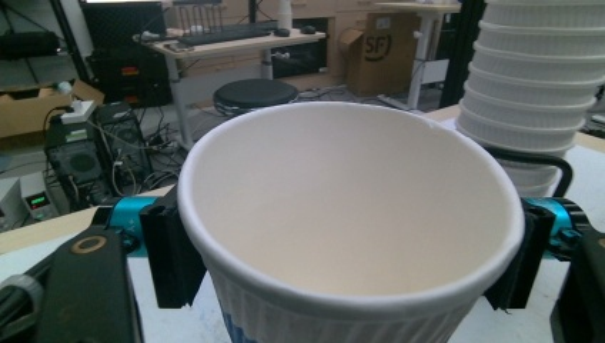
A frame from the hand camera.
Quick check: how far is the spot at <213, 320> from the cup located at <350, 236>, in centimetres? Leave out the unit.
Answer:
19
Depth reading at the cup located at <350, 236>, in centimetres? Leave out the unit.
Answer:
11
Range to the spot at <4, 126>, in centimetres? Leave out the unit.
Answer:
183
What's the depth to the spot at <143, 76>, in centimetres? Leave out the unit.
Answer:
243
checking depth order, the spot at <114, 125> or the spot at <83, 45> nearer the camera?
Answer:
spot at <114, 125>
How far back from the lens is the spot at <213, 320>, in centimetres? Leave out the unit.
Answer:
25
